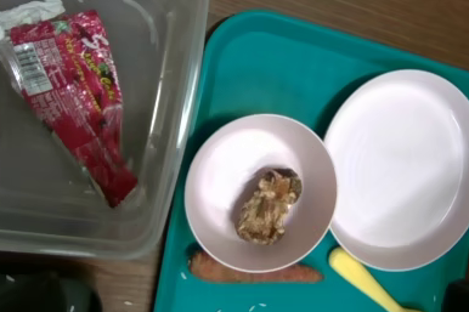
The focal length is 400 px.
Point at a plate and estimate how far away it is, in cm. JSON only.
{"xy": [406, 165], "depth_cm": 38.4}
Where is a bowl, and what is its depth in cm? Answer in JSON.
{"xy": [231, 165], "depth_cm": 31.8}
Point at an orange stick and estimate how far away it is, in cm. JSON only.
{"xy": [254, 277], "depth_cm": 32.4}
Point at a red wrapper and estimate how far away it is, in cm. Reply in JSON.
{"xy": [66, 80], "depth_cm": 27.4}
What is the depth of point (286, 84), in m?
0.34
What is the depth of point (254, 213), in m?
0.32
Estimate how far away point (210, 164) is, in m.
0.31
